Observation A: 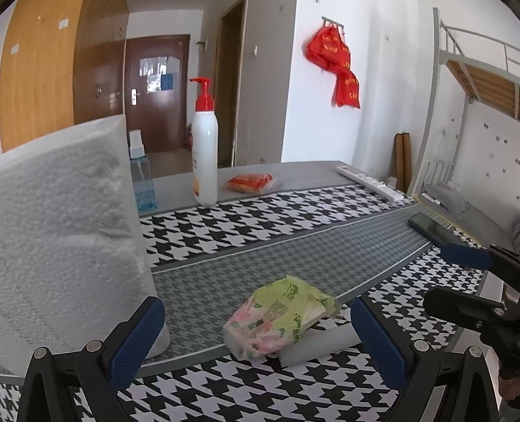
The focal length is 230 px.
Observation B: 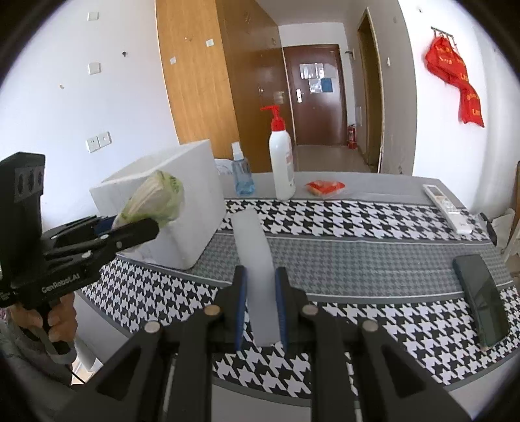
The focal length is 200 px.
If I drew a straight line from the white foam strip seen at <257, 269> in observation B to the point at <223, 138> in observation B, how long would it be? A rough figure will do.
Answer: 151 cm.
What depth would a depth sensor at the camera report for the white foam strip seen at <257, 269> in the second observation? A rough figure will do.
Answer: 12 cm.
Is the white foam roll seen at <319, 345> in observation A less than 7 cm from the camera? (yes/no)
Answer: No.
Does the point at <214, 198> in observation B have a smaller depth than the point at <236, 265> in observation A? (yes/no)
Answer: No.
